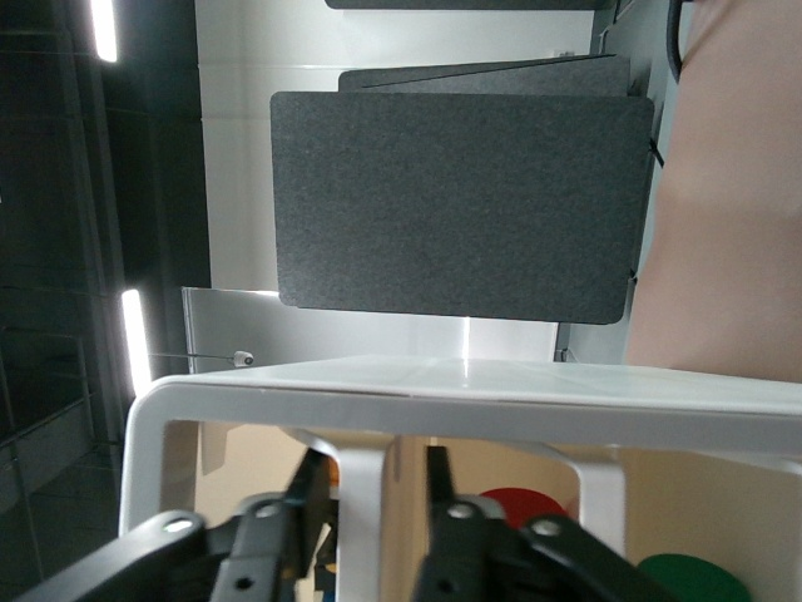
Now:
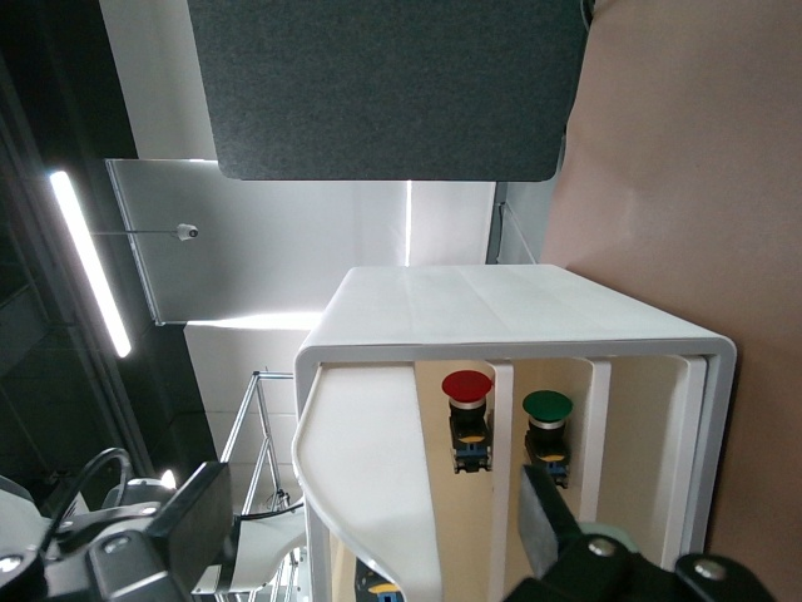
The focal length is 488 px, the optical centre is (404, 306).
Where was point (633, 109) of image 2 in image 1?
[768, 124]
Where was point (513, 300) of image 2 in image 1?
[599, 379]
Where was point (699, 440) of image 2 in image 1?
out of view
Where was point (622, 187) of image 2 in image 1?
[760, 233]
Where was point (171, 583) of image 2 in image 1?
on the gripper
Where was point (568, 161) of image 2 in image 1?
[659, 235]
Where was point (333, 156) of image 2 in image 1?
[390, 289]
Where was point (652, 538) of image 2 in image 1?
out of view
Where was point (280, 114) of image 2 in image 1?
[342, 248]
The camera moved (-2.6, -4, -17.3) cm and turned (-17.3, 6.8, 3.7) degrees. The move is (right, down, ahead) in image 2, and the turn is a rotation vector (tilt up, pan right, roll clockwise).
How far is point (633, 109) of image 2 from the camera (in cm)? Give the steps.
In image 1: (768, 124)
Lens distortion: small
Without the rotation = (768, 124) rotated by (17.3, -6.8, -3.7) degrees = (722, -72)
Parallax in y = -72 - 109 = -181 px
Pixels from centre = -72 - 306 = -378 px
Depth = (focal length × move down - pixels from centre × move ahead) / parallax = (488 × (-4) - (-378) × (-17.3)) / (-181) = (-1952 - 6539.4) / (-181) = -8491.4 / (-181) = 46.9 cm
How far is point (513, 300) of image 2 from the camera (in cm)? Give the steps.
In image 1: (599, 379)
Lens distortion: small
Without the rotation = (599, 379) rotated by (17.3, -6.8, -3.7) degrees = (534, 220)
Parallax in y = 220 - 300 = -80 px
Pixels from centre = 220 - 306 = -86 px
Depth = (focal length × move down - pixels from centre × move ahead) / parallax = (488 × (-4) - (-86) × (-17.3)) / (-80) = (-1952 - 1487.8) / (-80) = -3439.8 / (-80) = 43.0 cm
